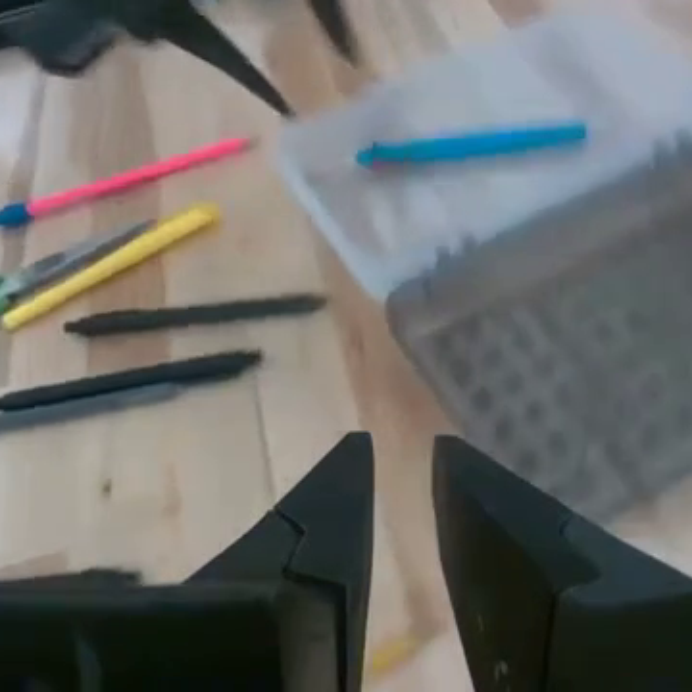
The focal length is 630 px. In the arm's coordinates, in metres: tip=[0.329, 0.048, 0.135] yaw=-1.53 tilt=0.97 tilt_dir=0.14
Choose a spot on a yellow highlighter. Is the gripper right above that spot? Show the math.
Yellow highlighter: pixel (177, 227)
Spot straight below the gripper: (432, 627)
Gap right in the picture ~ -0.131 m
Gap up in the picture ~ 0.222 m
Picture right, in the arm's axes = (cos(yaw), sin(yaw)) = (cos(-1.53), sin(-1.53)) = (0.041, -0.999)
Picture up, in the arm's axes = (-sin(yaw), cos(yaw)) = (0.999, 0.041)
Move = gap right * picture right + gap up * picture up = -0.131 * (0.041, -0.999) + 0.222 * (0.999, 0.041) = (0.216, 0.140) m
Goal = tip + move = (0.329, 0.048) + (0.216, 0.140) = (0.545, 0.188) m
Distance to move = sqrt(0.216**2 + 0.140**2) = 0.257 m
Lined up (within 0.02 m)? 0.257 >= 0.02, so no
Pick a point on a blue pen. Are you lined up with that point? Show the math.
Blue pen: pixel (454, 147)
Spot straight below the gripper: (432, 627)
Gap right in the picture ~ 0.035 m
Gap up in the picture ~ 0.264 m
Picture right, in the arm's axes = (cos(yaw), sin(yaw)) = (cos(-1.53), sin(-1.53)) = (0.041, -0.999)
Picture up, in the arm's axes = (-sin(yaw), cos(yaw)) = (0.999, 0.041)
Move = gap right * picture right + gap up * picture up = 0.035 * (0.041, -0.999) + 0.264 * (0.999, 0.041) = (0.265, -0.024) m
Goal = tip + move = (0.329, 0.048) + (0.265, -0.024) = (0.594, 0.024) m
Distance to move = sqrt(0.265**2 + (-0.024)**2) = 0.266 m
Lined up (within 0.02 m)? 0.266 >= 0.02, so no
